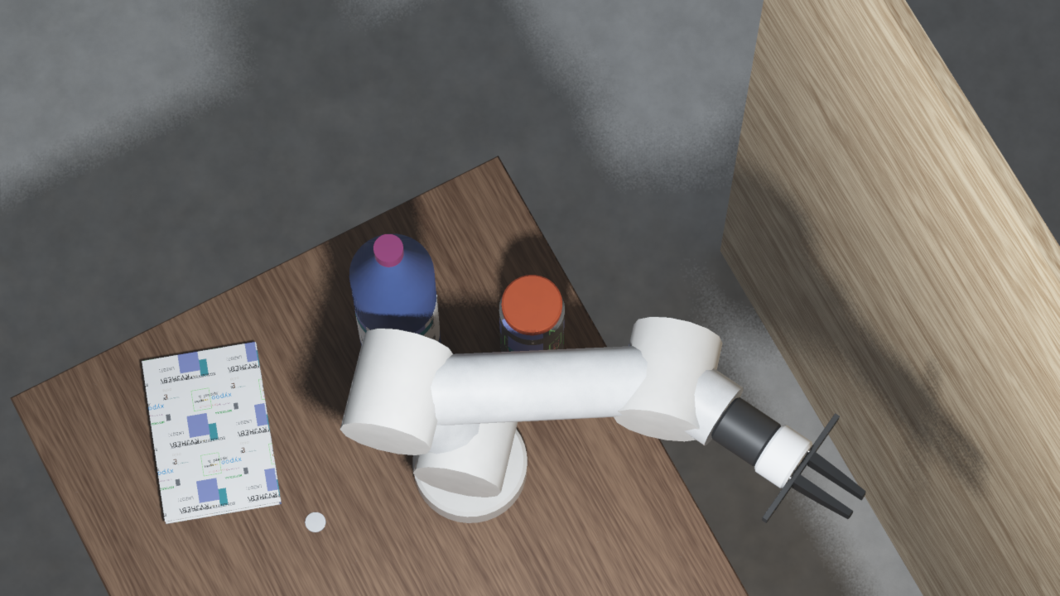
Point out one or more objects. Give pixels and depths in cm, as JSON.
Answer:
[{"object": "bottle", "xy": [394, 286], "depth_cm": 308.4}, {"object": "book", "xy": [211, 433], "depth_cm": 330.0}]

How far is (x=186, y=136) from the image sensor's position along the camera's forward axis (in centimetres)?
428.6

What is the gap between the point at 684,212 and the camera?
4249 mm

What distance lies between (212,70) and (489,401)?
138.7 centimetres

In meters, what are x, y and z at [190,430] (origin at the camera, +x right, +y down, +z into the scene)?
(-0.370, 0.145, 3.301)

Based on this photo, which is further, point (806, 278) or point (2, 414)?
point (2, 414)

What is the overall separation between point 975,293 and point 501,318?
0.503 metres

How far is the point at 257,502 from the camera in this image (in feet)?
10.745

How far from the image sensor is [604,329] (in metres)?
4.193

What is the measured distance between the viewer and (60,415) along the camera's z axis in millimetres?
3318

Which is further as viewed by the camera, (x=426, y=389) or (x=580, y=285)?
(x=580, y=285)

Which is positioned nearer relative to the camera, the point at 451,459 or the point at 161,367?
the point at 451,459

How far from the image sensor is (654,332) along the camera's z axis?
10.213 ft

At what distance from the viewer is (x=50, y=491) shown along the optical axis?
13.514 feet

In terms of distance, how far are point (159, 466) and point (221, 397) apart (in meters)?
0.102

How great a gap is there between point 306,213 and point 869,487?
874mm

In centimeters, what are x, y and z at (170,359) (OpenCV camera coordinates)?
(-39.6, 6.8, 332.7)

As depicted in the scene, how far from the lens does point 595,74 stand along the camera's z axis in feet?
14.162
